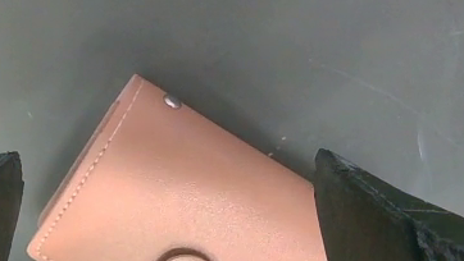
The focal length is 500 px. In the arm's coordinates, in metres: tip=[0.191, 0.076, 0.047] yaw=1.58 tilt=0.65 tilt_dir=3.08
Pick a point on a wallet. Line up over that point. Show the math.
Wallet: at (173, 220)
Where the gripper would land: (163, 148)
Gap right in the picture ≈ 0.003 m
Gap up in the picture ≈ -0.026 m
Picture right, in the arm's axes = (cos(yaw), sin(yaw)) = (cos(1.58), sin(1.58)) = (-0.009, 1.000)
Picture up, in the arm's axes = (-sin(yaw), cos(yaw)) = (-1.000, -0.009)
Move = gap right × picture right + gap up × picture up = 0.003 × (-0.009, 1.000) + (-0.026) × (-1.000, -0.009) = (0.026, 0.003) m
New position = tip + move = (0.191, 0.076) + (0.026, 0.003) = (0.217, 0.079) m
Length of the move = √(0.026² + 0.003²) = 0.026 m
Lined up already (within 0.02 m)? 0.026 ≥ 0.02, so no
